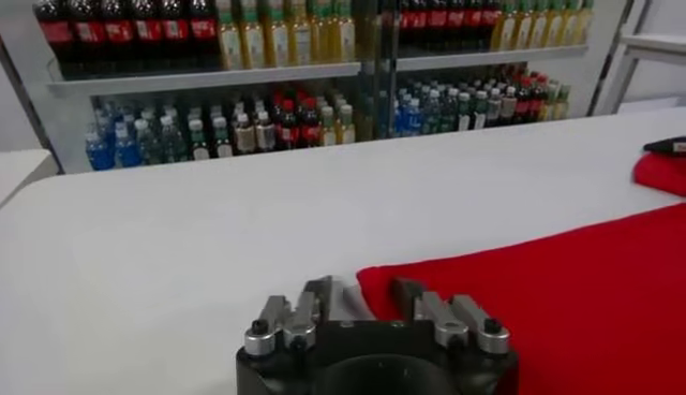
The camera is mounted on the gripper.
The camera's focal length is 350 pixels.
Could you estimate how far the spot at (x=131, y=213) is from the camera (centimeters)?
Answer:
roughly 30.0 cm
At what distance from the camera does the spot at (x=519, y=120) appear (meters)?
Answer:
roughly 1.488 m
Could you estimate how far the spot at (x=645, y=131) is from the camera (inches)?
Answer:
roughly 18.2 in
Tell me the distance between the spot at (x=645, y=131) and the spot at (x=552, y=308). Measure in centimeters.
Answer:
roughly 39.7 cm
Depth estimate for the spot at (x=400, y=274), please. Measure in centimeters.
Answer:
roughly 24.3 cm
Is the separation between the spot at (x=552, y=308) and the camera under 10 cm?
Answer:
no
